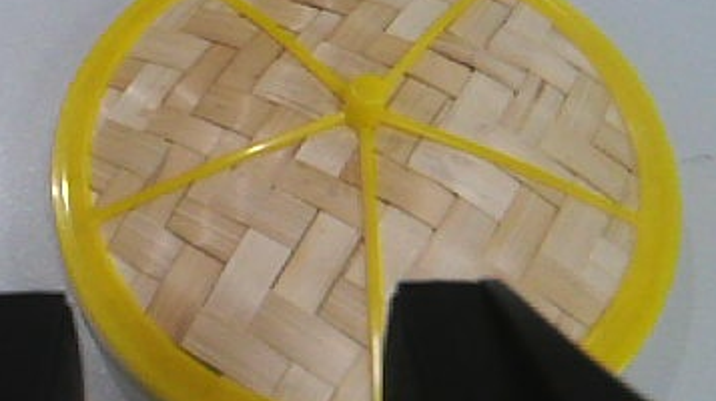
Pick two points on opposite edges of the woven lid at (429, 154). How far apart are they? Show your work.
Real span ≈ 21.6 cm
Edges: (86, 314), (625, 63)
Apparent span = √((625 - 86)² + (314 - 63)²) = 595 px
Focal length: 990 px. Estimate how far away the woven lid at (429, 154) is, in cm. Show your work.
Distance from the camera = focal length × real span / apparent span = 990 × 21.6 / 595 = 35.9 cm
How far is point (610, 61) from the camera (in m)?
0.37
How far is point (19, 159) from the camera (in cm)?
37.2
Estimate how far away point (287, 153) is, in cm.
32.6
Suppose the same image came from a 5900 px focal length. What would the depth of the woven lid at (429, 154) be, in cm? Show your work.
Distance from the camera = focal length × real span / apparent span = 5900 × 21.6 / 595 = 214.2 cm
